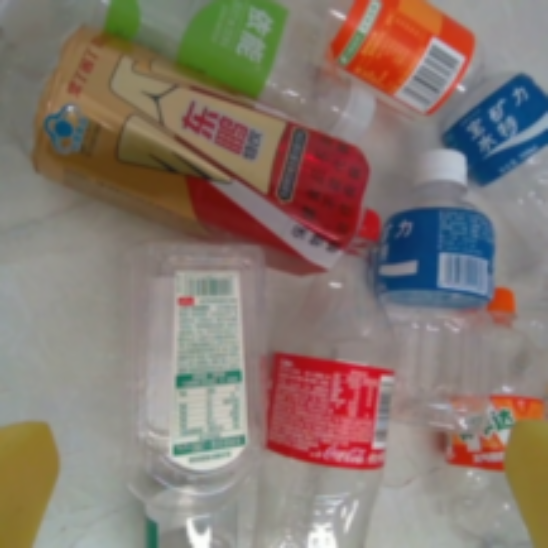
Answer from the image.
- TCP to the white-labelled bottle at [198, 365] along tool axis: 2.8 in
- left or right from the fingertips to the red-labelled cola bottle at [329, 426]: Right
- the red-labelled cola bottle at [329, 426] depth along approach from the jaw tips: 3.1 in
